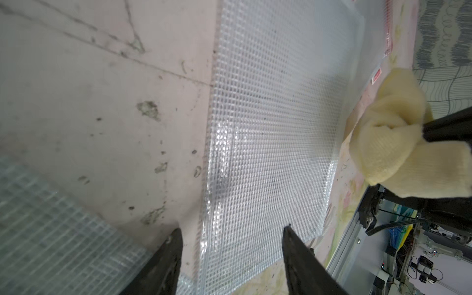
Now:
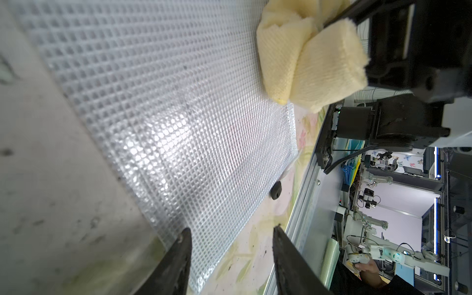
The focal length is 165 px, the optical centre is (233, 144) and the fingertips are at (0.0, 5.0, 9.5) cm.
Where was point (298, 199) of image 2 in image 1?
[335, 253]
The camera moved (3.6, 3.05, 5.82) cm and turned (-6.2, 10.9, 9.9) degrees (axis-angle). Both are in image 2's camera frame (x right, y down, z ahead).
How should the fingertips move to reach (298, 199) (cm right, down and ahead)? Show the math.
In image 1: (335, 253)
Lens distortion: small
Without the rotation = (335, 253) rotated by (6.2, -10.9, -9.9) degrees = (305, 207)
Parallax in y = 207 - 199 = 8 px, too small to triangulate
Depth ≈ 26.6 cm
Right of the camera ≈ 10.4 cm
Down from the camera ≈ 8.4 cm
From the fingertips = (right, down, depth) - fingertips = (10.4, 8.4, 26.6) - (0.0, 5.0, 9.5) = (10.4, 3.4, 17.1) cm
If I closed now, would that point be between the fingertips? no
